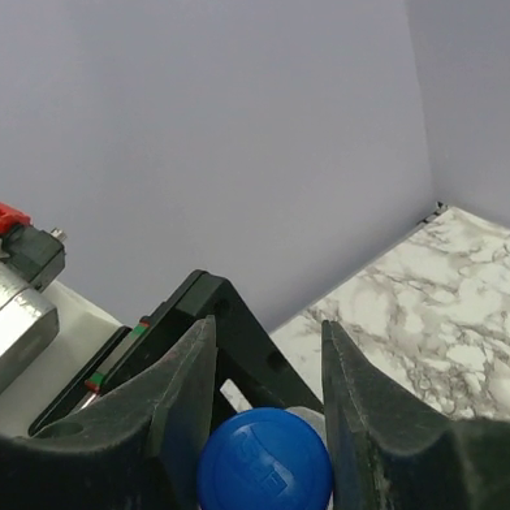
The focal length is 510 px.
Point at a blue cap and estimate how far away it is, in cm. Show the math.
Position in the image: (266, 475)
Endpoints: (198, 493), (329, 467)
Apparent size = sqrt((329 - 198)^2 + (493 - 467)^2) = 134 px
True size ≈ 2.8 cm
Depth = focal length * true size / apparent size = 510 * 2.8 / 134 = 10.7 cm
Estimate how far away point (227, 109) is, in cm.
70.4
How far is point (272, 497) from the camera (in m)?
0.103
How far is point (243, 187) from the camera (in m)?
0.772
